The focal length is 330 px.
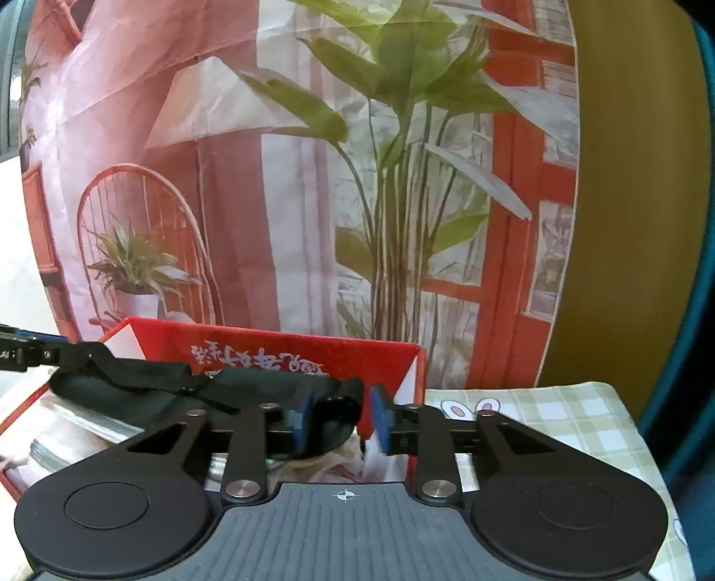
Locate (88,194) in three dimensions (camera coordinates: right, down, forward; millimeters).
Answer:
(-539, -246, 515)

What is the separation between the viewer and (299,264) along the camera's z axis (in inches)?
18.11

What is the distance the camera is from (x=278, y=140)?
386 millimetres

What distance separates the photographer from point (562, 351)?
0.40 meters

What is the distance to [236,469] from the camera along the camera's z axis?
62 millimetres

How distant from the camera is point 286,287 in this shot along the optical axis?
1.582ft

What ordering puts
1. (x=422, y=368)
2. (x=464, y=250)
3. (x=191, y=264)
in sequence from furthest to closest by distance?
1. (x=191, y=264)
2. (x=464, y=250)
3. (x=422, y=368)

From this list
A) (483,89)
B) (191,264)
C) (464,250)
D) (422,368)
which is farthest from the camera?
(191,264)

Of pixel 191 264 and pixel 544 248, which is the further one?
pixel 191 264

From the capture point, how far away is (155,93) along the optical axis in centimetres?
38.9

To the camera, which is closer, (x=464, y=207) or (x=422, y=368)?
(x=422, y=368)

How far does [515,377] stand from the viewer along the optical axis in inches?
16.98

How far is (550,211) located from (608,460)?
296 millimetres

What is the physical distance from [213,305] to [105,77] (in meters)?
0.52

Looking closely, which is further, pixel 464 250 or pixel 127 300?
pixel 127 300

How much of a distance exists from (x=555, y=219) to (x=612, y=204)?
0.09 m

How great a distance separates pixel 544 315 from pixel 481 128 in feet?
0.83

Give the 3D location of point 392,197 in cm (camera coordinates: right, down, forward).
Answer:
(5.7, -13.7, 38.4)

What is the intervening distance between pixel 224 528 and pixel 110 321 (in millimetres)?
824

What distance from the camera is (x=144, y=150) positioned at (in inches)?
17.33

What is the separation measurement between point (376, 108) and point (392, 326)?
28.6 centimetres

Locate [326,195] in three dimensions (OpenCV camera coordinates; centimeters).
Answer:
(-2.3, -14.7, 40.5)

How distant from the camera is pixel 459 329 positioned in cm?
42.8
